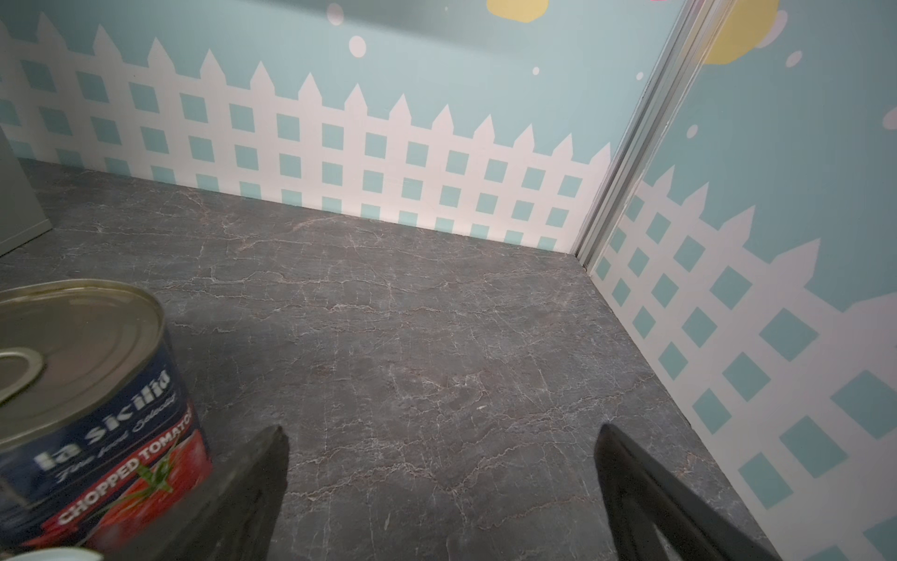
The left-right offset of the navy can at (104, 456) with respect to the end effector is 0.118 m to the left.
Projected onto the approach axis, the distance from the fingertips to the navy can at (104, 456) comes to 0.011 m.
